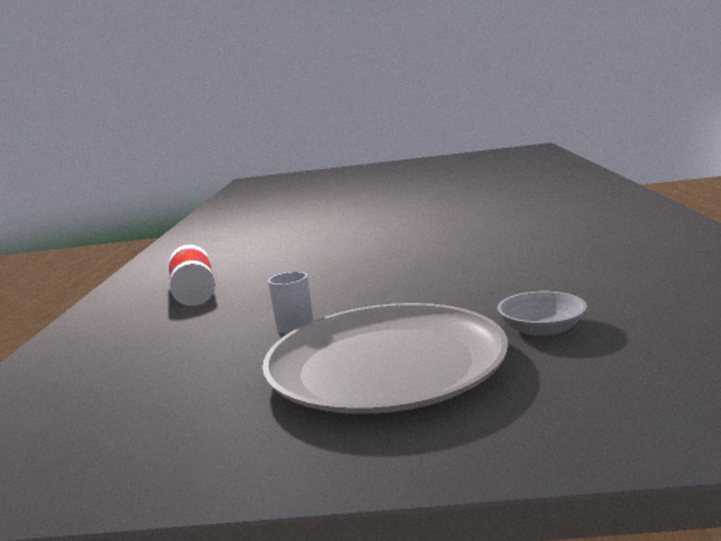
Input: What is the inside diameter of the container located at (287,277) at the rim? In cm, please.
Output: 3.6
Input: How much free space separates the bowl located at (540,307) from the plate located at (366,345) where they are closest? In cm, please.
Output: 1.1
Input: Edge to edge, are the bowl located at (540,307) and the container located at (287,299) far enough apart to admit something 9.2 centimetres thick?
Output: yes
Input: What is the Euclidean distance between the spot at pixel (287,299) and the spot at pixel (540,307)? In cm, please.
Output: 24.3
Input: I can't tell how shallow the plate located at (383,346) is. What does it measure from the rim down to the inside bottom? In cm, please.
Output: 1.5
